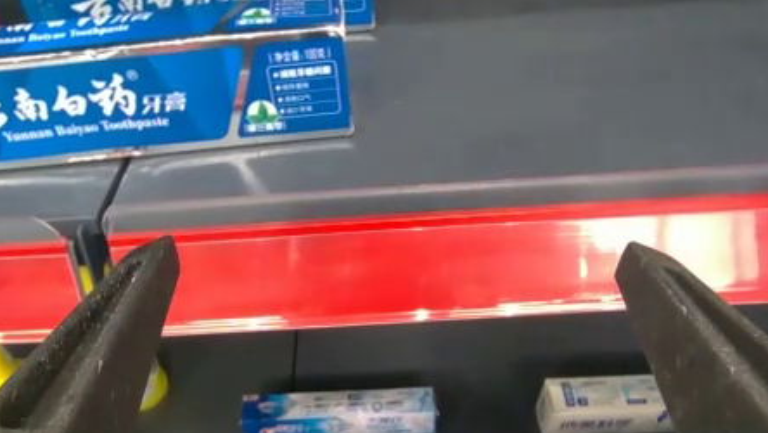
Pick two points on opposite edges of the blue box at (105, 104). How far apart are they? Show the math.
Actual size: about 5.2 cm
Edges: (97, 20), (111, 156)
Size in the image = sqrt((111 - 97)^2 + (156 - 20)^2) = 137 px
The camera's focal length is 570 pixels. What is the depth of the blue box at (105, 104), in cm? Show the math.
Distance = focal length * actual size / size in the image = 570 * 5.2 / 137 = 21.6 cm
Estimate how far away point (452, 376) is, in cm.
65.5
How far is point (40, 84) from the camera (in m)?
0.21
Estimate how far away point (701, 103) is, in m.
0.24
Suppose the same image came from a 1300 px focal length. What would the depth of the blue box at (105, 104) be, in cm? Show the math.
Distance = focal length * actual size / size in the image = 1300 * 5.2 / 137 = 49.3 cm
